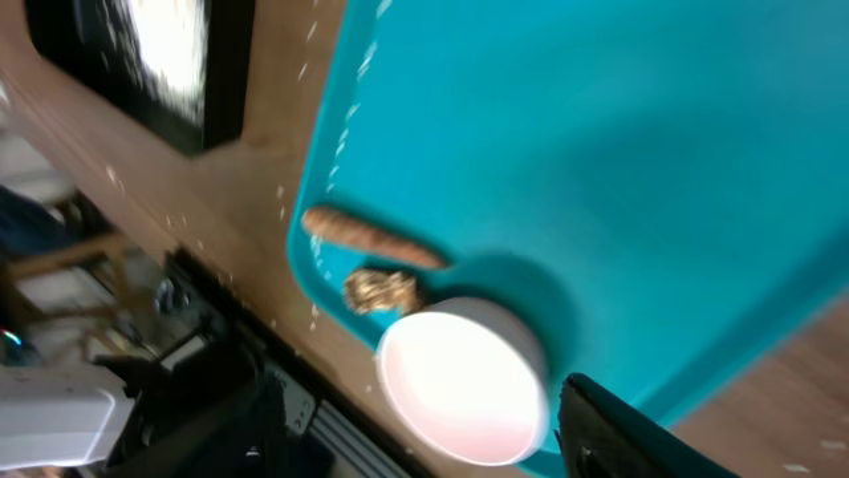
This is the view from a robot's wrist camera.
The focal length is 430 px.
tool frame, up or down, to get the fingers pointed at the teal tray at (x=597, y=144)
To aim directly at the teal tray at (x=597, y=144), the end effector must shift, in its own frame, up.
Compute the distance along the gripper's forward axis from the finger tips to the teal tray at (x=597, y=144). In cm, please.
Moving straight along its axis, the tool tip reaches the level of the teal tray at (x=597, y=144) after 16.4 centimeters.
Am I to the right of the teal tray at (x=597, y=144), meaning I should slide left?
no
